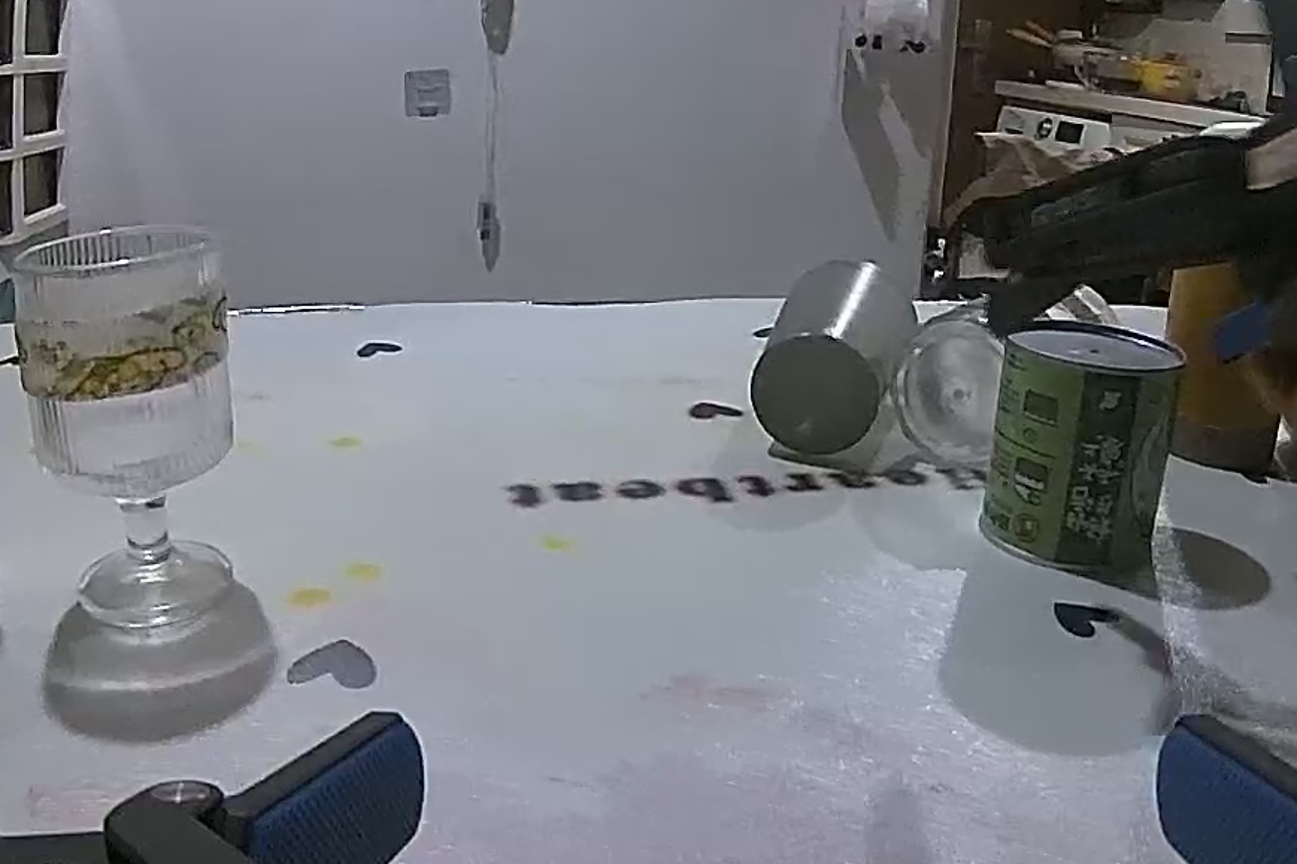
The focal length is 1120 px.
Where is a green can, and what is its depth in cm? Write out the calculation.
Pixel: (1087, 394)
Edges: (995, 432), (1164, 461)
Size in the image = √((1164 − 995)² + (461 − 432)²) = 171 px
True size ≈ 6.4 cm
Distance = focal length × true size / size in the image = 1120 × 6.4 / 171 = 41.9 cm
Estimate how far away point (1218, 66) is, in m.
2.87
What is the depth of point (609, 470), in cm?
46.7
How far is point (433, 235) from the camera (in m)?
1.25
